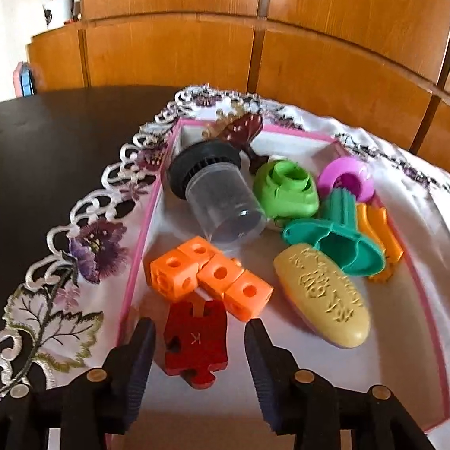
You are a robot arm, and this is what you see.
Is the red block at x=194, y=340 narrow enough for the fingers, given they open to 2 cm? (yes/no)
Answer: No
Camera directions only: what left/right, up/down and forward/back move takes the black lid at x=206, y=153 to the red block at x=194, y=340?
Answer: 0.7 cm to the left / 11.3 cm down / 4.4 cm back
